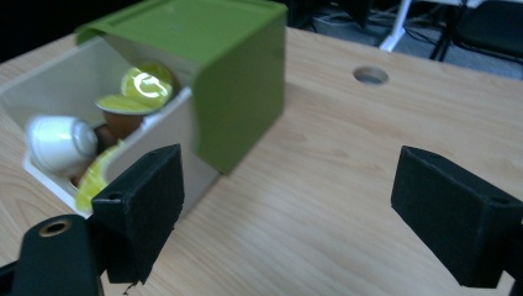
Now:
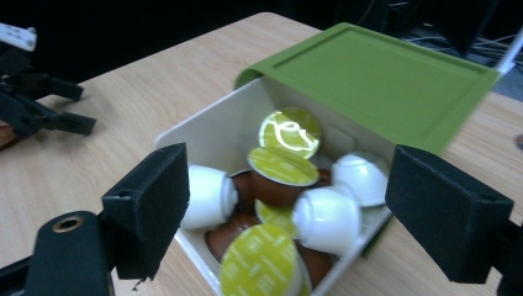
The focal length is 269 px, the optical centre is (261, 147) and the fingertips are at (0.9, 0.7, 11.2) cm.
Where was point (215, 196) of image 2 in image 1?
[66, 136]
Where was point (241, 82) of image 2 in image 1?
[81, 40]
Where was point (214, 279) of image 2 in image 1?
[70, 199]
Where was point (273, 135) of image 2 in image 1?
[133, 87]
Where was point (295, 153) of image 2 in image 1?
[153, 99]
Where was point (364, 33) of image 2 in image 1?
out of view
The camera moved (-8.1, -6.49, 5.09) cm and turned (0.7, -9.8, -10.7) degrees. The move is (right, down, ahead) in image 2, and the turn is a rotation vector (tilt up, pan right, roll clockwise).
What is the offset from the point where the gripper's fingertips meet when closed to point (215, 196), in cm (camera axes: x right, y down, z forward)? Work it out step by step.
Match in image 1: (66, 136)
Lens distortion: small
With the camera's turn undone = (66, 136) rotated by (-0.7, 9.8, 10.7) degrees = (133, 112)
Disparity in y = 112 − 196 = -84 px
Pixels from centre = 112 − 147 = -35 px
Depth = (focal length × move down − pixels from centre × move ahead) / disparity = (269 × (-6.49) − (-35) × 5.09) / (-84) = (-1745.81 − (-178.15)) / (-84) = -1567.66 / (-84) = 18.7 cm
Right of the camera = (x − centre x) × depth / focal length = (215 − 261) × 18.7 / 269 = -3.2 cm
Down from the camera = (y − centre y) × depth / focal length = (196 − 147) × 18.7 / 269 = 3.4 cm
Offset = (right, down, depth) − fingertips = (-3.2, 3.4, 18.7) − (0.9, 0.7, 11.2) = (-4.1, 2.7, 7.5) cm
If I closed now, would that point be between the fingertips? no
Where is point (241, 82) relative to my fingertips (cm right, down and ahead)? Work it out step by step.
Match in image 1: (81, 40)
Lens distortion: small
With the camera's turn undone = (81, 40) rotated by (-0.7, 9.8, 10.7) degrees = (162, 28)
Disparity in x = 162 − 241 = -79 px
Pixels from centre = 162 − 261 = -99 px
Depth = (focal length × move right − pixels from centre × move ahead) / disparity = (269 × (-8.1) − (-99) × 5.09) / (-79) = (-2178.9 − (-503.91)) / (-79) = -1674.99 / (-79) = 21.2 cm
Right of the camera = (x − centre x) × depth / focal length = (241 − 261) × 21.2 / 269 = -1.6 cm
Down from the camera = (y − centre y) × depth / focal length = (82 − 147) × 21.2 / 269 = -5.1 cm
Offset = (right, down, depth) − fingertips = (-1.6, -5.1, 21.2) − (0.9, 0.7, 11.2) = (-2.5, -5.8, 10.0) cm
If I closed now, would that point be between the fingertips? no
